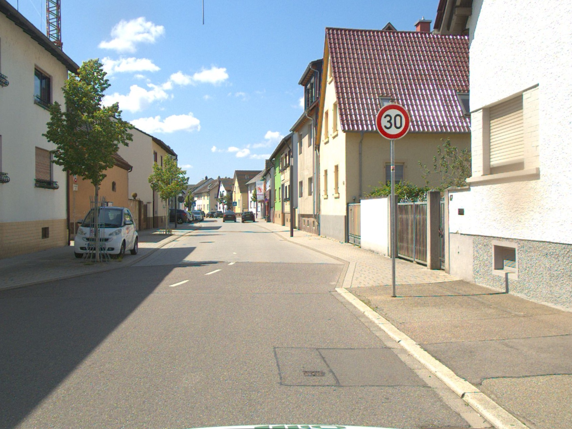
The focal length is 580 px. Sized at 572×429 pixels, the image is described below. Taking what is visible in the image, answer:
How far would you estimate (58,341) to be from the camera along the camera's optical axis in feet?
22.1

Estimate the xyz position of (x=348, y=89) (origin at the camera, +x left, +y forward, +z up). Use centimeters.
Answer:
(-294, 2723, 559)

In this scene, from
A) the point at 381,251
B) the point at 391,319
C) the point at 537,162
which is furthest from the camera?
the point at 381,251

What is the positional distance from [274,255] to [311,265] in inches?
127

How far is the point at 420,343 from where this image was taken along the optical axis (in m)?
6.77

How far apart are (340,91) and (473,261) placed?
1695 centimetres

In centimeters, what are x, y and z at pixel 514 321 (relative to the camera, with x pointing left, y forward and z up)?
(-299, 765, -133)

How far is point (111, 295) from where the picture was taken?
1055 centimetres

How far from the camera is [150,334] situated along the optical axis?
7.11m

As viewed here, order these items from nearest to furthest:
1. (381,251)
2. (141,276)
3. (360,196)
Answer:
(141,276), (381,251), (360,196)

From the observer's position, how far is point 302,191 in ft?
137

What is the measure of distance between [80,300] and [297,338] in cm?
462

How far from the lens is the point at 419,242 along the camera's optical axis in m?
15.6

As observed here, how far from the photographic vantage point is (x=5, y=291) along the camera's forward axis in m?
11.5

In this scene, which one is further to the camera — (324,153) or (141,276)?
(324,153)

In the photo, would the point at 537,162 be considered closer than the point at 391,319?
No

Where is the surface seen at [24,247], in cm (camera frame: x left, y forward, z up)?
(853, 1861, -104)

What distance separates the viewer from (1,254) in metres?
16.8

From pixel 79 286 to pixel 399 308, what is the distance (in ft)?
22.4

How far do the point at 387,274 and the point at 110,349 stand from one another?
799 cm

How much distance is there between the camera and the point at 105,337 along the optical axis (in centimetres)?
688

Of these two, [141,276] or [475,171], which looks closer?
[475,171]

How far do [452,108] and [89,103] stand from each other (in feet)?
57.8
